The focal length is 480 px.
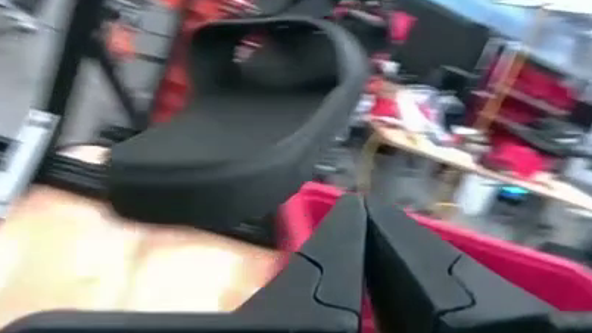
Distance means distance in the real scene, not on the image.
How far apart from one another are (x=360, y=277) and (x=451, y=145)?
2621mm

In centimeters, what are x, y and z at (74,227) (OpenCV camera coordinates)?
(-28.7, 7.8, 63.3)

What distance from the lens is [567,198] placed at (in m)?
2.639

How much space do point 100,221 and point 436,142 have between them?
2.095m

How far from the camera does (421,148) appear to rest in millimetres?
2313

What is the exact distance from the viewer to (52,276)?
1.798ft

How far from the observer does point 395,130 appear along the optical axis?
7.937 feet

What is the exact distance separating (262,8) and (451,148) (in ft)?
7.603

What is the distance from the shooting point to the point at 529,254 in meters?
0.587

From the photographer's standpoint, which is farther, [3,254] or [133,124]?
[133,124]

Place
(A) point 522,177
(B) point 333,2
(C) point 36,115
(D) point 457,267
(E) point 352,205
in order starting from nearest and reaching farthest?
(D) point 457,267 → (E) point 352,205 → (B) point 333,2 → (C) point 36,115 → (A) point 522,177

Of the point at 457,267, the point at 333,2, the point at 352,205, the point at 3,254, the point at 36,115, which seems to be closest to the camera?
the point at 457,267

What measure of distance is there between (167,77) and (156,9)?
0.339 metres

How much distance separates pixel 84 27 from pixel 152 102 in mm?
1959

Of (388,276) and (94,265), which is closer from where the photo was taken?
(388,276)

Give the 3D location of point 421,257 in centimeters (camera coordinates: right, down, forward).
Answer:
(1.9, 1.4, 7.4)

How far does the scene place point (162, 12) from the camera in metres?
2.331

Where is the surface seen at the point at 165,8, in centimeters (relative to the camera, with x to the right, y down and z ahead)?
(-64.4, -78.5, 231.9)

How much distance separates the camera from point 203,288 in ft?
2.066

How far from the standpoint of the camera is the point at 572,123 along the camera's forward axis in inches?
152.36

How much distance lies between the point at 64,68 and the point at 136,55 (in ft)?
6.458

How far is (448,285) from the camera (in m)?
0.065

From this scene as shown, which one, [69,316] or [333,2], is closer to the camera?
[69,316]
